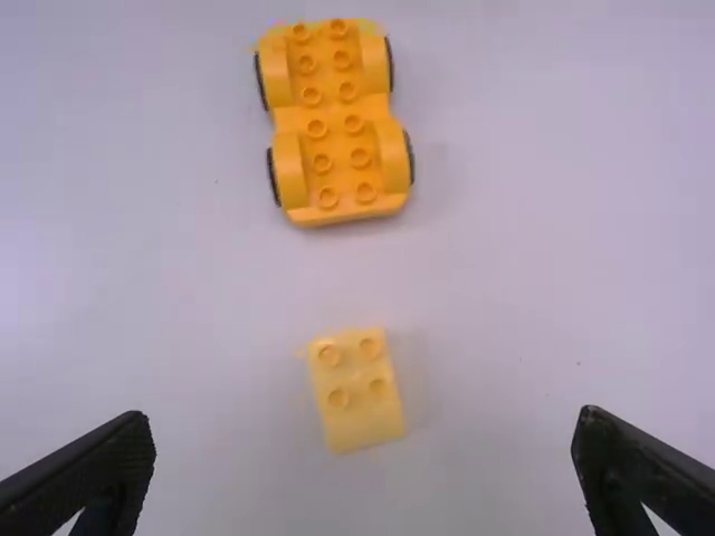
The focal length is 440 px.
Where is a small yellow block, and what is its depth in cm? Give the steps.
Pixel: (359, 402)
Endpoints: (342, 331), (368, 445)
Span in pixels = √((368 − 342)² + (445 − 331)²) = 117 px
Actual span ≈ 4.6 cm
Depth = focal length × actual span / span in pixels = 440 × 4.6 / 117 = 17.3 cm
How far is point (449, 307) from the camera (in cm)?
20.0
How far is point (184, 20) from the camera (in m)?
0.223
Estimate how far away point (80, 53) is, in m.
0.218
